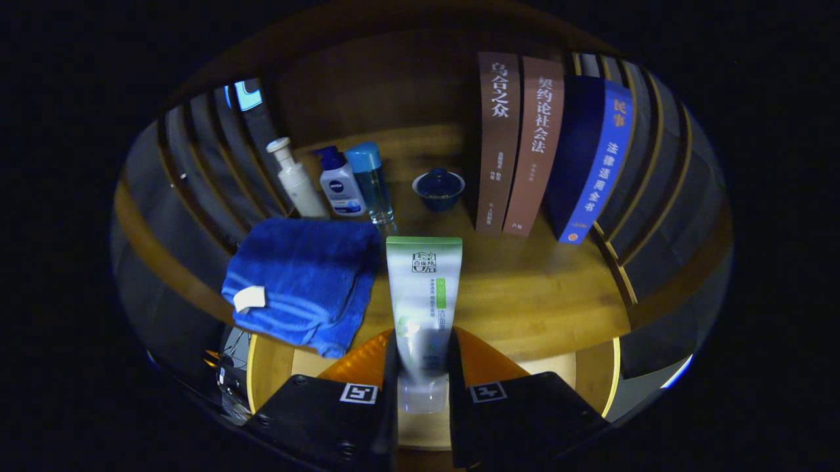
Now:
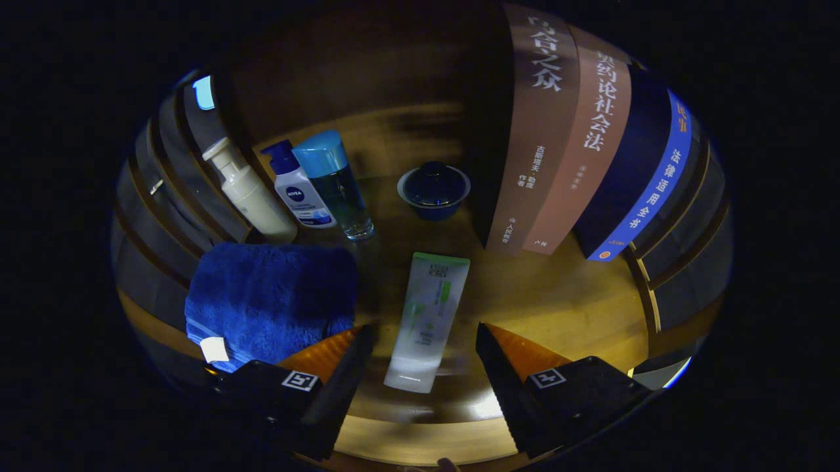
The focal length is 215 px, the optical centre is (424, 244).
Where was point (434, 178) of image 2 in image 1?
[438, 179]
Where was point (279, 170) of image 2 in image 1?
[327, 167]
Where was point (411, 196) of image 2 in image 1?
[421, 191]
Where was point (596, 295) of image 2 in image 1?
[568, 267]
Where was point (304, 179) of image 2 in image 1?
[346, 175]
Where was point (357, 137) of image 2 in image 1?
[383, 149]
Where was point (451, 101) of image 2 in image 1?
[453, 123]
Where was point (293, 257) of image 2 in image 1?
[337, 225]
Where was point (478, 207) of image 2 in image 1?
[472, 203]
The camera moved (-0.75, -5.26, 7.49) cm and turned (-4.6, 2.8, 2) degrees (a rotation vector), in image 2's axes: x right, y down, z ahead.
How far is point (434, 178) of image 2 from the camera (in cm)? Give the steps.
Match in image 1: (438, 179)
Lens distortion: too large to triangulate
Depth ≈ 20.0 cm
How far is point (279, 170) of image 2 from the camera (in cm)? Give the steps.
Match in image 1: (327, 167)
Lens distortion: too large to triangulate
Depth ≈ 17.0 cm
